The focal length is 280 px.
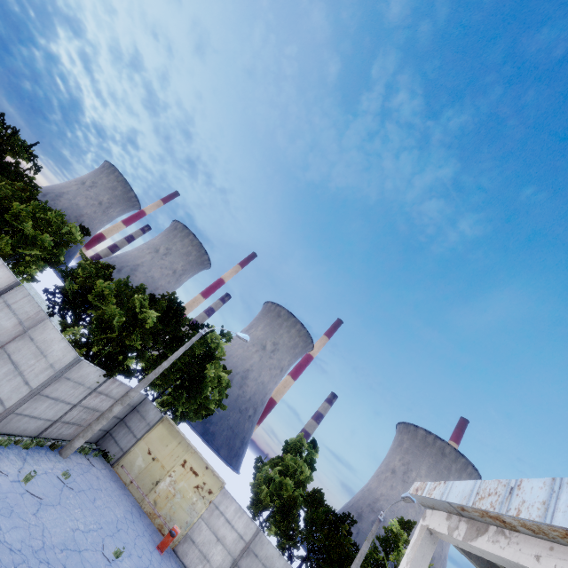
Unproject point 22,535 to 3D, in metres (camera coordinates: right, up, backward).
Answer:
(-7.88, -7.59, -8.56)

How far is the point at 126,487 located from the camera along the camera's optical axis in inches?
656

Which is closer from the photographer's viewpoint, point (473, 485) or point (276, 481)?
point (473, 485)

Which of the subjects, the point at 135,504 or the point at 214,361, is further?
the point at 214,361

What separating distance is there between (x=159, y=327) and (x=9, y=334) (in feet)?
21.2

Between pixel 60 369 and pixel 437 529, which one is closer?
pixel 437 529

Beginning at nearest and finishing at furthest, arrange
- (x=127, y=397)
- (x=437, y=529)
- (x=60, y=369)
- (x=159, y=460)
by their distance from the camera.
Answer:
(x=437, y=529)
(x=60, y=369)
(x=127, y=397)
(x=159, y=460)

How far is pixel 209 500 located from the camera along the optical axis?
54.7 ft

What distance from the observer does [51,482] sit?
11.5m

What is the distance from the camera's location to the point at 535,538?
13.5 feet

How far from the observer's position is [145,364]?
19234 mm

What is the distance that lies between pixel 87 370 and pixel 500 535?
1493 centimetres

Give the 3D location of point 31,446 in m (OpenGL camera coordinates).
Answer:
(-10.52, -6.79, -11.84)

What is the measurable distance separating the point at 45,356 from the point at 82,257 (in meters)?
9.39

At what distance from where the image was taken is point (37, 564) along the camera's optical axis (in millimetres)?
8234

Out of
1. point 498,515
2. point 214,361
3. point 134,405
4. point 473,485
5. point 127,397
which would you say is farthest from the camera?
point 214,361

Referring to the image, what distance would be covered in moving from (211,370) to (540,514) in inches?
939

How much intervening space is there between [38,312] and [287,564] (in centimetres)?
1824

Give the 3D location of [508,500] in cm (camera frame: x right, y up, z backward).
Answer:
(348, -335, -439)

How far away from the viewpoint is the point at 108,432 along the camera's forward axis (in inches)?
711

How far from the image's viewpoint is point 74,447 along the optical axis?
13.8 m

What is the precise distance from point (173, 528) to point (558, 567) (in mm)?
16988

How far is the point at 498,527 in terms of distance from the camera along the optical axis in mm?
4746
